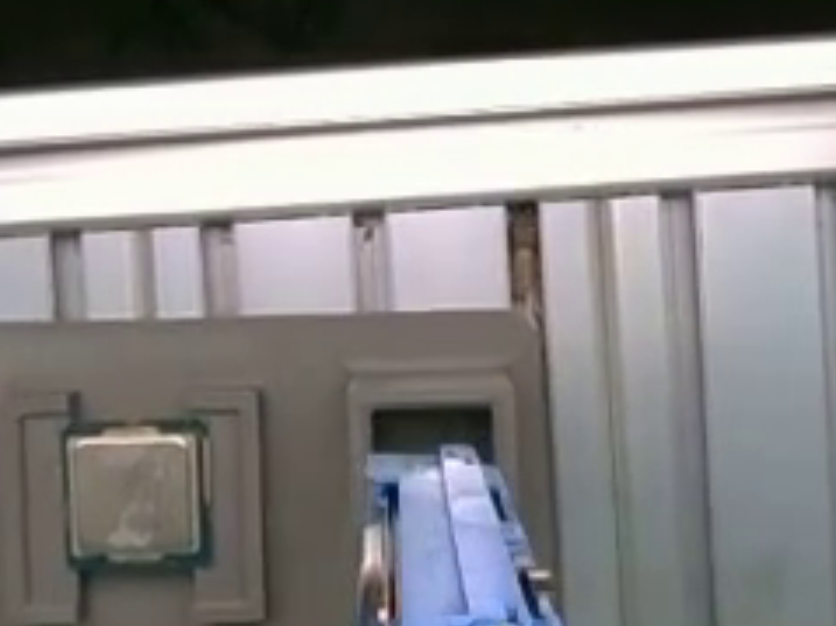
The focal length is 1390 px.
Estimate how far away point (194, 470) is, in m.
0.343
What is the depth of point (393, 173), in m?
0.361
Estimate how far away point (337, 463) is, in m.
0.354
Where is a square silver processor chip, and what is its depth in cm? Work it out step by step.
Location: (131, 473)
Opposite edges: (136, 424), (136, 561)
Apparent size = 561 - 424 = 137 px
True size ≈ 3.4 cm
Depth = focal length · true size / apparent size = 1390 · 3.4 / 137 = 34.5 cm
